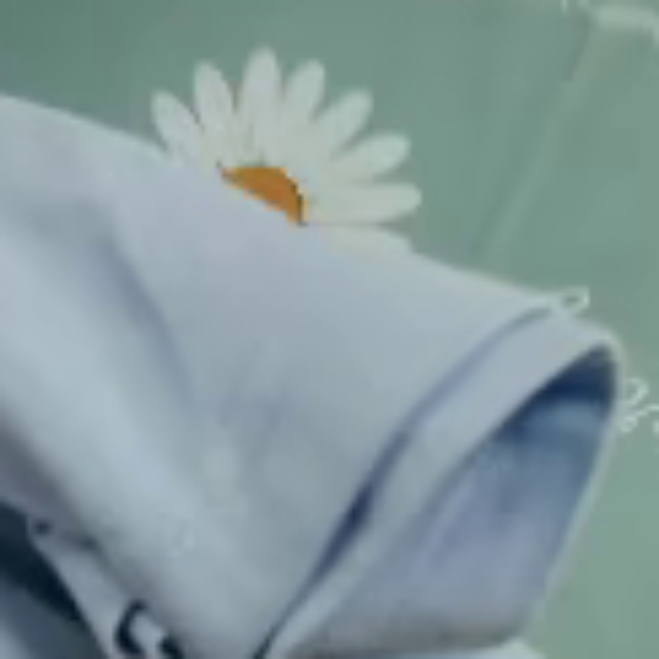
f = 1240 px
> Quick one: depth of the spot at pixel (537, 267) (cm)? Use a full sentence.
The spot at pixel (537, 267) sits 45.2 cm from the camera.
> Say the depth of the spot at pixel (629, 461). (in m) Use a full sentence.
From the viewpoint of this photo, the spot at pixel (629, 461) is 0.445 m away.
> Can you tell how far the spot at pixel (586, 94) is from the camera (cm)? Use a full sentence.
Measured from the camera, the spot at pixel (586, 94) is 45.4 cm away.
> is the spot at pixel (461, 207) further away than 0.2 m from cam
Yes
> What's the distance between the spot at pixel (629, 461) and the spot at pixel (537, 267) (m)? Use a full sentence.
The spot at pixel (629, 461) and the spot at pixel (537, 267) are 0.076 m apart.
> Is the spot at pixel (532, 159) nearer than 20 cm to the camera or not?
No
